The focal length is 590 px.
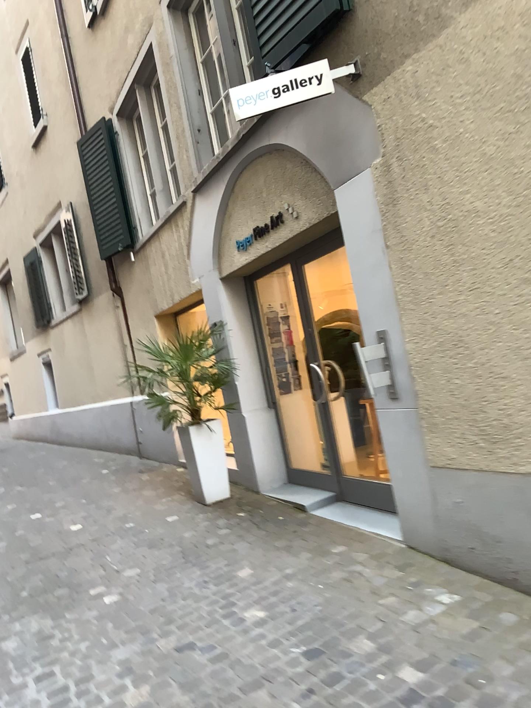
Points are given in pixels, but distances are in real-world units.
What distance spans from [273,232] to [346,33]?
4.81 feet

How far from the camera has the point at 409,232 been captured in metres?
3.05

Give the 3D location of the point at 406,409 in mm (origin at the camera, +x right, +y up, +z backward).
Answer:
(787, -322, -3340)

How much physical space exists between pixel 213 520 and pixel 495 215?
324cm

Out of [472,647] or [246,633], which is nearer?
[472,647]

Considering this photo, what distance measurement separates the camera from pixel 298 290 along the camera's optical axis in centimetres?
463

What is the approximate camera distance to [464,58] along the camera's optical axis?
257cm

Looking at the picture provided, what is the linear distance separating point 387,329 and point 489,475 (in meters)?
0.96

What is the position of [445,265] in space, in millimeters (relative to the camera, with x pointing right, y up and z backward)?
(862, 417, -2867)

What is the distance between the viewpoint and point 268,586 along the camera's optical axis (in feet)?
10.8

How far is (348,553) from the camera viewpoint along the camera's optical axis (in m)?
3.55

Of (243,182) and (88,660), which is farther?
(243,182)

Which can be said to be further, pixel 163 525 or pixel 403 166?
pixel 163 525

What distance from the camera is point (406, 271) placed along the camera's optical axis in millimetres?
3123

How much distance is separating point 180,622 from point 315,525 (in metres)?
1.40

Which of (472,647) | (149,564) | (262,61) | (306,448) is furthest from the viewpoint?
(306,448)

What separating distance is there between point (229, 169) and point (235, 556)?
9.74 feet

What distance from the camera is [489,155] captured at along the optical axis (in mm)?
2525

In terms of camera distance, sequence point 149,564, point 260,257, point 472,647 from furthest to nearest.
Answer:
point 260,257, point 149,564, point 472,647

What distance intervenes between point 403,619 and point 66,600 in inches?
81.2

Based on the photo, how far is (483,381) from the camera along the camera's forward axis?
2781 millimetres

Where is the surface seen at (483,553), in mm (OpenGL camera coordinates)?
(1070, -990, -2924)

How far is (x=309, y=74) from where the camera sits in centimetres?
316
